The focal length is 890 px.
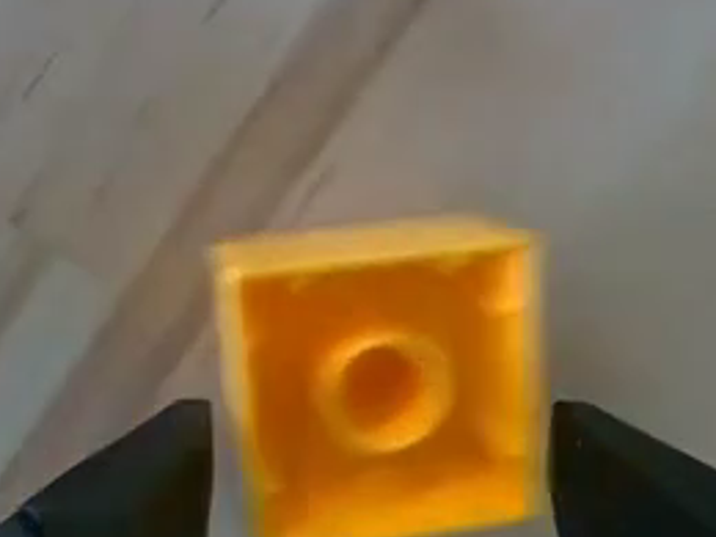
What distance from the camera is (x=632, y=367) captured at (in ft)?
0.42

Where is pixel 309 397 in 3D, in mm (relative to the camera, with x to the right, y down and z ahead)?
(-5, 14, 98)

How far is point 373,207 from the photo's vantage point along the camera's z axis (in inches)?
4.58

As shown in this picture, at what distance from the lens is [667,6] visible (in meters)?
0.12

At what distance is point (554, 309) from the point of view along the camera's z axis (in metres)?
0.12

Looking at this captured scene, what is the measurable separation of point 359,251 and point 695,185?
53mm

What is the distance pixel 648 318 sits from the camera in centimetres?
12.7

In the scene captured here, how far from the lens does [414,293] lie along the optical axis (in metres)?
0.10

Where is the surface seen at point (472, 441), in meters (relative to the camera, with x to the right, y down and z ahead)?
(0.013, 0.020, 0.103)

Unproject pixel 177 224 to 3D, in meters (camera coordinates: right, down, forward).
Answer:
(-0.023, -0.005, 0.111)

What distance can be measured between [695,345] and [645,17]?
0.05 m

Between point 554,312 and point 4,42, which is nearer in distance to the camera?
point 4,42

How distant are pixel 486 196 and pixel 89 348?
0.181 feet

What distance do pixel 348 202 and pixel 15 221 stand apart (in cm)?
4.1

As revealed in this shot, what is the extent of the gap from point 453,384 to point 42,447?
5.3cm

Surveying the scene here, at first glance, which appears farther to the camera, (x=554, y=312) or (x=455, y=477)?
(x=554, y=312)

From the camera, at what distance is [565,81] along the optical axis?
0.12 metres

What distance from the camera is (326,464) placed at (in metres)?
0.10

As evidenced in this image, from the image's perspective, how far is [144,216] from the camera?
11.0 centimetres

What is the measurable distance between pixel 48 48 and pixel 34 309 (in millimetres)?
32
